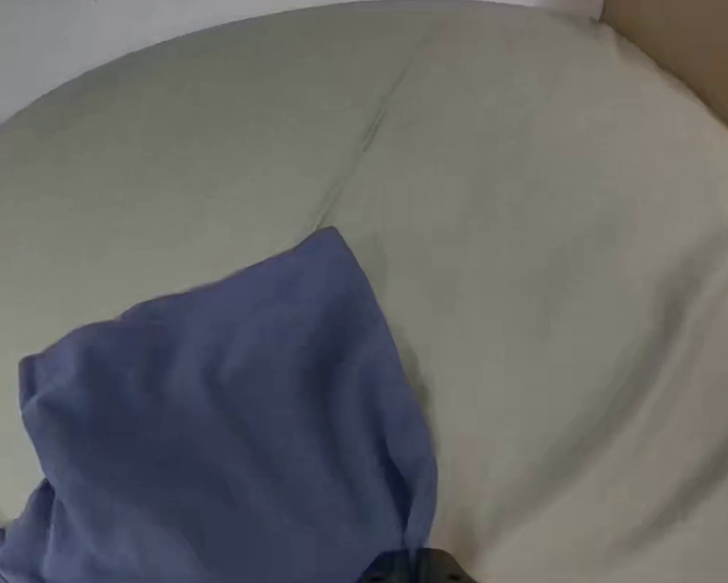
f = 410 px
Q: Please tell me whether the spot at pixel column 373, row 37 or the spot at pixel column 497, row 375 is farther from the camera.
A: spot at pixel column 373, row 37
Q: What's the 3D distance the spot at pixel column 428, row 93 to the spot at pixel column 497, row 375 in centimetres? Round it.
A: 25
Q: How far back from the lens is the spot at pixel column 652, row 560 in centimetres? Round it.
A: 9
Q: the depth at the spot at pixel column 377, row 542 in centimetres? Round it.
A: 11
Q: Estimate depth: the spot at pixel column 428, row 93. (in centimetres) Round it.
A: 30
